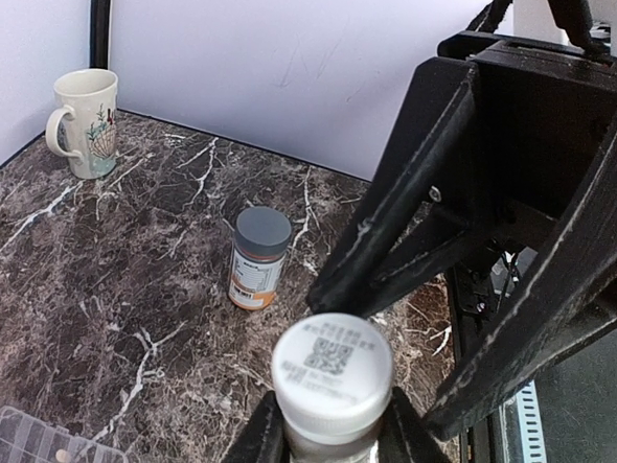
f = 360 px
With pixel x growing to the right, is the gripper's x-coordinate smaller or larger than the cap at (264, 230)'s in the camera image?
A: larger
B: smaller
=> A
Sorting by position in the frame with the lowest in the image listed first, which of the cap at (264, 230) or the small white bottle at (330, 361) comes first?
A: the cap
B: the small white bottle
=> B
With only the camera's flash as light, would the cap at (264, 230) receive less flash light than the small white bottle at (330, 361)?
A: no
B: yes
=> B
